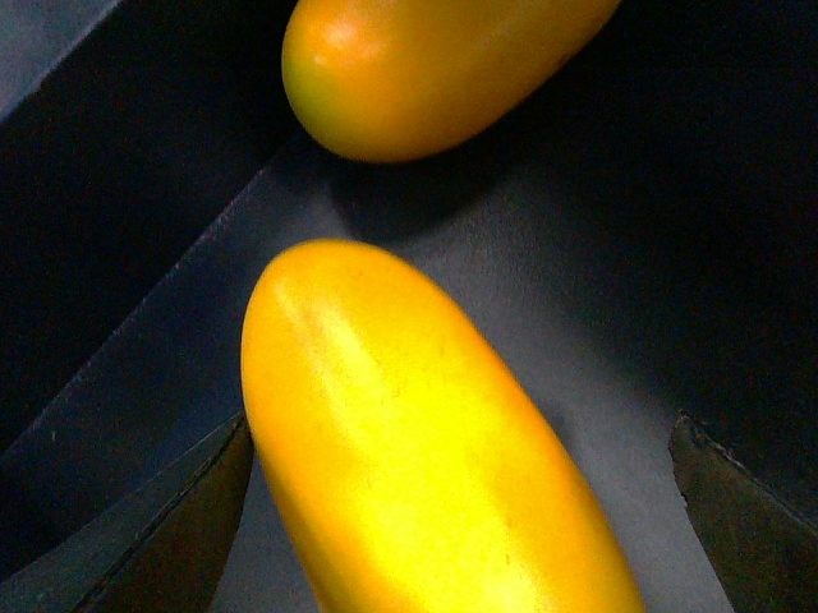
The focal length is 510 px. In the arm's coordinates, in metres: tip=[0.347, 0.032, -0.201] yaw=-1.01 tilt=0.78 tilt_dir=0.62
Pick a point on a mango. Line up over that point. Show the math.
Mango: at (410, 447)
Where the gripper would land: (449, 426)
Offset right in the picture ~ -0.006 m
Offset up in the picture ~ -0.004 m
Picture right, in the arm's axes = (cos(yaw), sin(yaw)) = (cos(-1.01), sin(-1.01)) = (0.532, -0.847)
Picture up, in the arm's axes = (-sin(yaw), cos(yaw)) = (0.847, 0.532)
Move = offset right * picture right + offset up * picture up = -0.006 * (0.532, -0.847) + (-0.004) * (0.847, 0.532) = (-0.007, 0.003) m
Goal = tip + move = (0.347, 0.032) + (-0.007, 0.003) = (0.340, 0.035) m
Length of the move = sqrt((-0.007)**2 + 0.003**2) = 0.008 m
Already lined up (within 0.02 m)? 0.008 < 0.02, so yes
